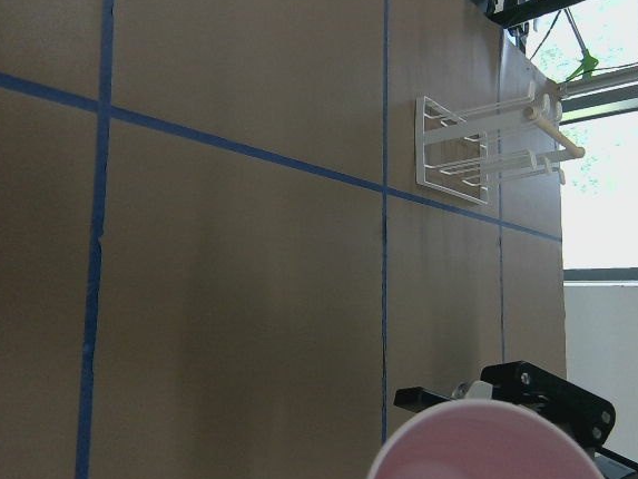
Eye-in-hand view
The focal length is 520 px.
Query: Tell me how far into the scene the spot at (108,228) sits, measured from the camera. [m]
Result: Around 0.407 meters.
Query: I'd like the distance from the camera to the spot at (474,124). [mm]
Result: 719 millimeters or so.
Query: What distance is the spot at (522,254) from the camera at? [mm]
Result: I'd estimate 1090 millimeters.
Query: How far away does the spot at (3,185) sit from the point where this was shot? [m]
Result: I'd estimate 0.353 meters.
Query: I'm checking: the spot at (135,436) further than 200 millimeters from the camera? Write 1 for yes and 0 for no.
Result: 1
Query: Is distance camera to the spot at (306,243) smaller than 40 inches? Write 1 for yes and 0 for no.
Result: 1
